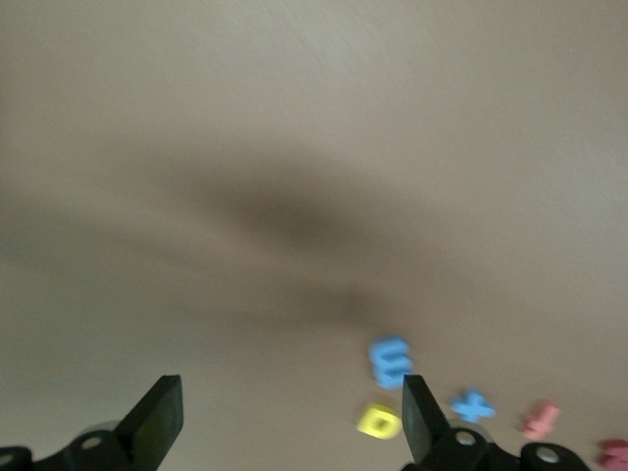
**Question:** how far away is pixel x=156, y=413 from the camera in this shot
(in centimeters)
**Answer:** Its depth is about 13 centimeters.

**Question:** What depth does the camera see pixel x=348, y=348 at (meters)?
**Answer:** Its depth is about 0.27 meters.

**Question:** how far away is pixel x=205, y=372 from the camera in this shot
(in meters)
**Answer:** Looks like 0.27 meters.

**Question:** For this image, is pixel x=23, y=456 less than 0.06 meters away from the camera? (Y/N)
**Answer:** N

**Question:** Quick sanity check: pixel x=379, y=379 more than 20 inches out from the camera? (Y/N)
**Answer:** N

